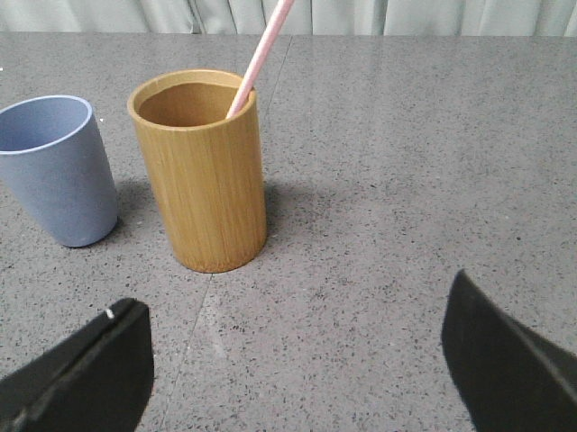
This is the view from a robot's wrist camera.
Query: Drawing a vertical line through the blue cup, how many of the bamboo cylinder at <203, 162> and the blue cup lie strictly to its right in the picture: one or none? Answer in JSON.
Result: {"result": "one"}
Query: To bring the bamboo cylinder at <203, 162> horizontally closer to the blue cup, is moving it rightward in the image the wrong way? Answer in JSON.
Result: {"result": "yes"}
